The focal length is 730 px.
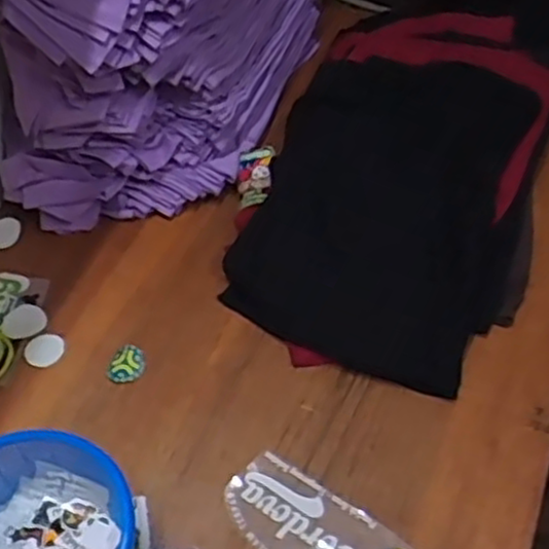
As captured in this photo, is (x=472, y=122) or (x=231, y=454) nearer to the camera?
(x=231, y=454)

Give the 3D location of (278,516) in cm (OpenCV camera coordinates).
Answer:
(0.4, 28.3, 83.3)

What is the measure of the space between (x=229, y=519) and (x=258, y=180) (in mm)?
510

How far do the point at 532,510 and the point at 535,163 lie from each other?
0.544 m

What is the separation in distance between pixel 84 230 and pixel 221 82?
0.309 m

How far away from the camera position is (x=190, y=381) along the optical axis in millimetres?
949

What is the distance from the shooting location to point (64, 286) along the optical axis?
3.514 feet

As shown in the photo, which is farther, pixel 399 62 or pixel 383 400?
pixel 399 62

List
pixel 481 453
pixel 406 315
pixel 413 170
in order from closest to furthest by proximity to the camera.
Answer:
pixel 481 453
pixel 406 315
pixel 413 170

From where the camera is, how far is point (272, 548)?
0.809m

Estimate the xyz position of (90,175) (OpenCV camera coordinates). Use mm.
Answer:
(-273, -147, 1085)

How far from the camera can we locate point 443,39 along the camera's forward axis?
1197 mm

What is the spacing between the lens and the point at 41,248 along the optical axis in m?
1.122

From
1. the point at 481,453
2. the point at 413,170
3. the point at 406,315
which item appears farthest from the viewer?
the point at 413,170

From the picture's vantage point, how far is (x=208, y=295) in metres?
1.033

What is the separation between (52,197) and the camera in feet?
3.634

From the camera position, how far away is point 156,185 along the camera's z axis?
1.128 meters

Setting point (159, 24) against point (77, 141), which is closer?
point (159, 24)

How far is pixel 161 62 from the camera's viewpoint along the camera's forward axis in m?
0.977

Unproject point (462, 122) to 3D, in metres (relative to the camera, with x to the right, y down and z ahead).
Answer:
(0.282, -0.227, 1.127)

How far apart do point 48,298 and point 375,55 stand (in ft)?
2.106

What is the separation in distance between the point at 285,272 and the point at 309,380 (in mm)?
158
